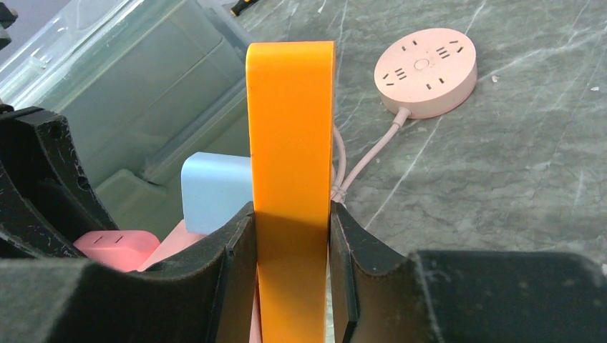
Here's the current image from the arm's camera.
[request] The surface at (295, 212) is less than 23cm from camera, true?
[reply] yep
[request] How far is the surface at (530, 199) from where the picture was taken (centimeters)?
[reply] around 24.4cm
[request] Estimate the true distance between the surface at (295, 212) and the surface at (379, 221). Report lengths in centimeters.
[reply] around 18.6cm
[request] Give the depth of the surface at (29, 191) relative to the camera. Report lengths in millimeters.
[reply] around 160mm
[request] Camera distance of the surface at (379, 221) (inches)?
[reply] around 11.5in
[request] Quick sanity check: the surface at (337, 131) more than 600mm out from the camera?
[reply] nope
